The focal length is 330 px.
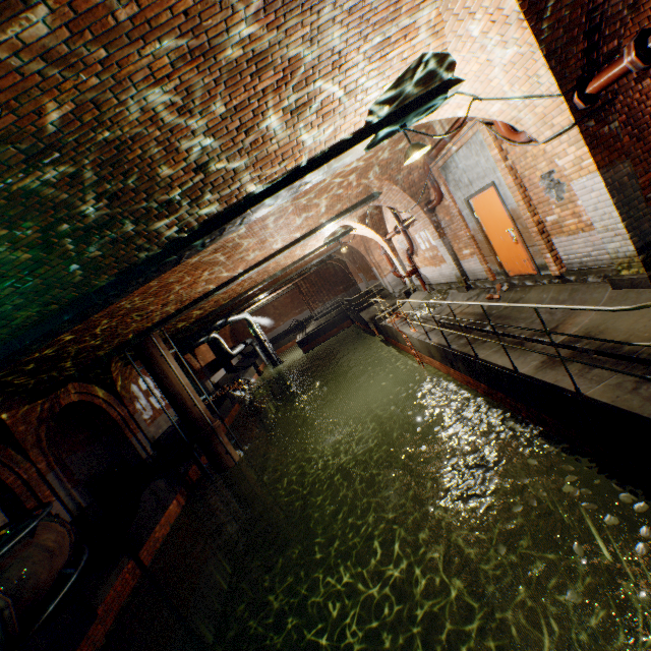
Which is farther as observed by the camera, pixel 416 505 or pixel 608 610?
pixel 416 505

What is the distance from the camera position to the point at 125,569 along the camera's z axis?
8.41 m

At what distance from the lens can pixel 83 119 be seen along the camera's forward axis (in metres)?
2.37

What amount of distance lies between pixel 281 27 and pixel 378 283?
19384mm

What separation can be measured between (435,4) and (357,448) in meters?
16.9

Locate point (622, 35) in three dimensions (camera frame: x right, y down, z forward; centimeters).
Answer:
(373, -366, 410)

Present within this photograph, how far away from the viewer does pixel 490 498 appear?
924 centimetres

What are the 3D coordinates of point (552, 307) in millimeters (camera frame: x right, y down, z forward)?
(2578, -202, 3691)

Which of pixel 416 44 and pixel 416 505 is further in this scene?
pixel 416 505

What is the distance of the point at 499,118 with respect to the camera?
5105 millimetres

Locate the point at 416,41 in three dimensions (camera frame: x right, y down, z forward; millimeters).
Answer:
(1019, -3182, 3643)

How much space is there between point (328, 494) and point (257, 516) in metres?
3.62

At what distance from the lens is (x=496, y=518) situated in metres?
8.66

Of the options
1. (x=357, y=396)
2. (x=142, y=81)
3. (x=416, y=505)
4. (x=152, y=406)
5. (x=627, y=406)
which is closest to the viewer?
(x=142, y=81)

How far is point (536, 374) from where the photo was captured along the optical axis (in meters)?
5.01

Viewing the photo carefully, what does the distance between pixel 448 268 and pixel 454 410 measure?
15.9ft

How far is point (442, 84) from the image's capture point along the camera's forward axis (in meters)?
4.59

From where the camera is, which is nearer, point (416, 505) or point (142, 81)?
point (142, 81)

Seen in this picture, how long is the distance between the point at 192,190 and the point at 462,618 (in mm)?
10204

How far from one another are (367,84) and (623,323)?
480 centimetres

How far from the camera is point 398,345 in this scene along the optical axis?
557 inches

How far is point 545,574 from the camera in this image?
691 centimetres

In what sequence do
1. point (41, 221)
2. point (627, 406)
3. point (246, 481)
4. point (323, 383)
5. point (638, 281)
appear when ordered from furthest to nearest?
point (323, 383) > point (246, 481) > point (638, 281) > point (627, 406) > point (41, 221)
